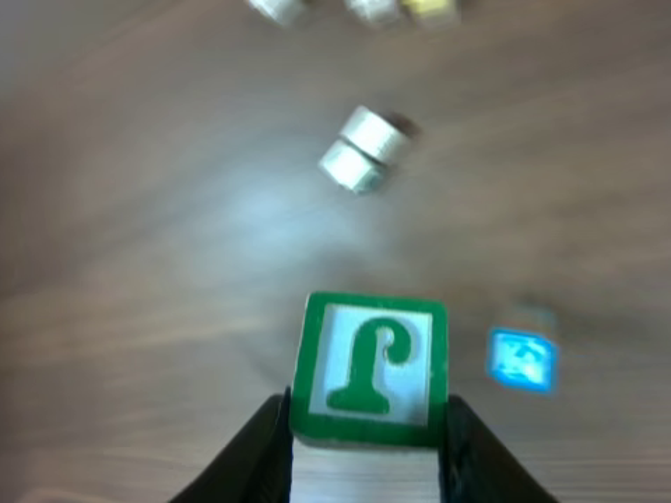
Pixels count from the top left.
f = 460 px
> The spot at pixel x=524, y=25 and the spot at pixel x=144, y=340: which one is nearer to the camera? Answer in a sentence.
Between the spot at pixel x=144, y=340 and the spot at pixel x=524, y=25, the nearer to the camera turns out to be the spot at pixel x=524, y=25.
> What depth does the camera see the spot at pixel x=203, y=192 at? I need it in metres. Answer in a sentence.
The distance between the lens and the spot at pixel x=203, y=192 is 0.518 meters.
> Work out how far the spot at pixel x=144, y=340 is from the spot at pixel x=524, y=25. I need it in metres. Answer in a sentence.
The spot at pixel x=144, y=340 and the spot at pixel x=524, y=25 are 0.527 meters apart.
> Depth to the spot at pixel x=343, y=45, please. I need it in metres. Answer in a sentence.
The spot at pixel x=343, y=45 is at a depth of 0.433 meters.
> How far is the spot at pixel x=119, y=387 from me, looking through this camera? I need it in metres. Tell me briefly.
The spot at pixel x=119, y=387 sits 0.590 meters from the camera.
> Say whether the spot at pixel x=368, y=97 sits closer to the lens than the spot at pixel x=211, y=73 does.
Yes.
